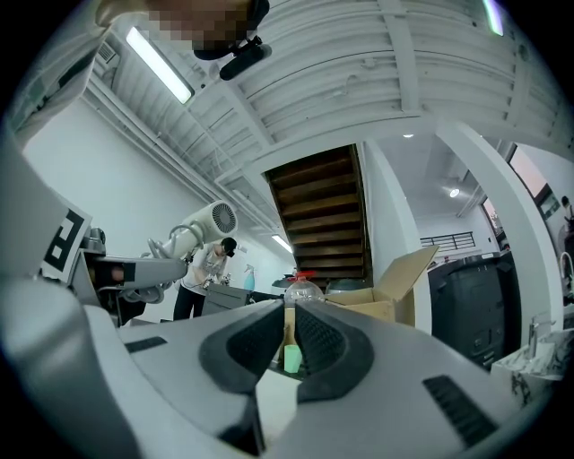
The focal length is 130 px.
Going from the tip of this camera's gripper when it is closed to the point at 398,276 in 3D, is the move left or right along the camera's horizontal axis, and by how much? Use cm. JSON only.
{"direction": "right", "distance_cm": 51.9}

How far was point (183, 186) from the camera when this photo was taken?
2.00m

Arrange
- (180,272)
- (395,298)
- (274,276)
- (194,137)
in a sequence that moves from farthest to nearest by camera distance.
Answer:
(274,276) > (194,137) > (395,298) > (180,272)

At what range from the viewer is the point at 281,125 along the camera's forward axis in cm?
140.5

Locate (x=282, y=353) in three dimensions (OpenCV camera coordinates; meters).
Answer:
(-0.031, 0.498, 0.451)

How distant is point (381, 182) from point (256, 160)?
1450 millimetres

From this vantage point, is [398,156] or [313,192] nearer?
[313,192]

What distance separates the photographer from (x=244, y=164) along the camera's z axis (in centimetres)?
166.5

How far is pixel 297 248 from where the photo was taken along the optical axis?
8.336 ft

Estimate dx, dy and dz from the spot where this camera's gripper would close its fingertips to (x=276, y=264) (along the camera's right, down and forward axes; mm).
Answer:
(-383, 918, 3963)

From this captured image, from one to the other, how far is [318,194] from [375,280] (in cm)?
159.8

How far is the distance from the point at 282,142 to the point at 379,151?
104.9 centimetres

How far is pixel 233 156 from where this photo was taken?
1.82 meters

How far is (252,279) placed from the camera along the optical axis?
98.3 cm

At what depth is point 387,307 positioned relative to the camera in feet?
1.21

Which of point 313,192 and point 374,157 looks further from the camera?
point 313,192

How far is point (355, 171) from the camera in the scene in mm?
1549

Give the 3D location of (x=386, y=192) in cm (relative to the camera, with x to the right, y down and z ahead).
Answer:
(77.5, -32.9, 92.9)

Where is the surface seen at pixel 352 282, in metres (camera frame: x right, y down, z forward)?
(0.707, 0.553, 1.383)

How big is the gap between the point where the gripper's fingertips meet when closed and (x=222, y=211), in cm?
19.1

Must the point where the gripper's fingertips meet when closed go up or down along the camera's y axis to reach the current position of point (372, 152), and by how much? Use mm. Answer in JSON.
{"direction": "up", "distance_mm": 830}

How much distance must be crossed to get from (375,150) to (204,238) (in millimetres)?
1550

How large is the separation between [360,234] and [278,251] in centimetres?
272.6

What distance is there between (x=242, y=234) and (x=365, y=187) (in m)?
2.69

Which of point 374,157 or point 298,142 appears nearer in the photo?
point 374,157

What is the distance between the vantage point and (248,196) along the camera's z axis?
2376 millimetres

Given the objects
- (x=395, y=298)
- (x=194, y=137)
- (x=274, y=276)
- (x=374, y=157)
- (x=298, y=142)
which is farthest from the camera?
(x=274, y=276)
